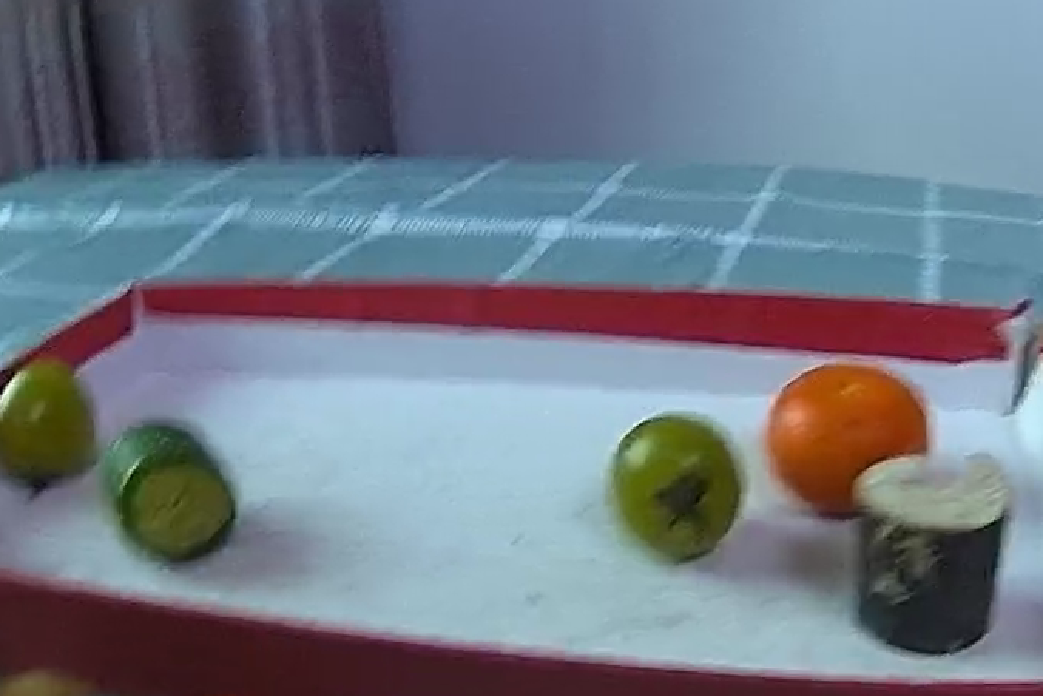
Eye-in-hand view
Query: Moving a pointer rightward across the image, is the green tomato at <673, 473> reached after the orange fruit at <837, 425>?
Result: no
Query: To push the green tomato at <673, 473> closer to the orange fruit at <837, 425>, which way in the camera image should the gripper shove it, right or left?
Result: right
